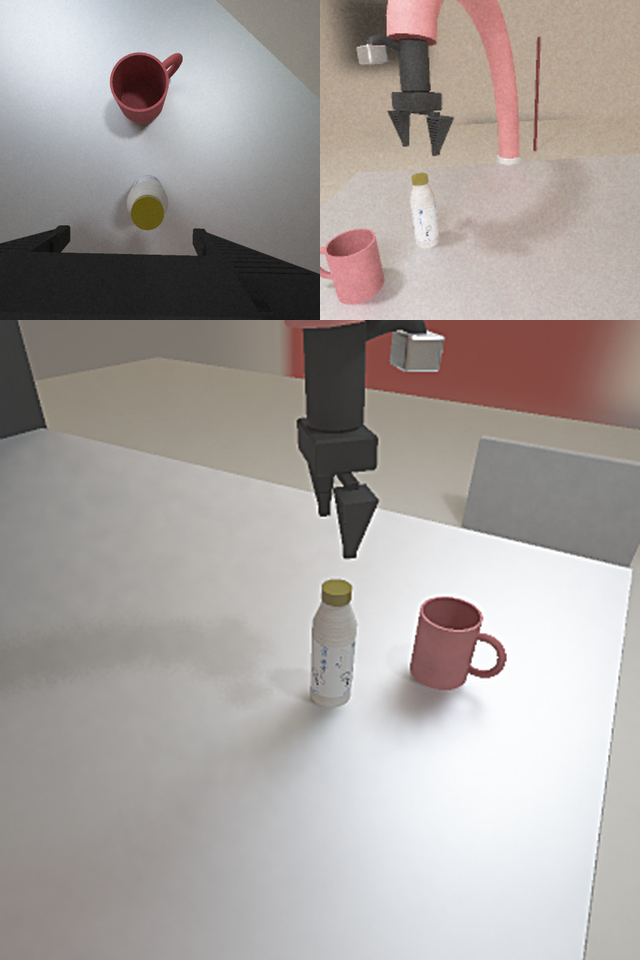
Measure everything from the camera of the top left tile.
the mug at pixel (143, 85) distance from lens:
321 mm
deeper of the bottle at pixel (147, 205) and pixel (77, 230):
Pixel (77, 230)
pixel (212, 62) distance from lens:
331 mm
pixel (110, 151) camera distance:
324 mm
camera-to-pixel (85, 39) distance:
319 mm
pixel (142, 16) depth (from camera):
324 mm
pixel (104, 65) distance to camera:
321 mm
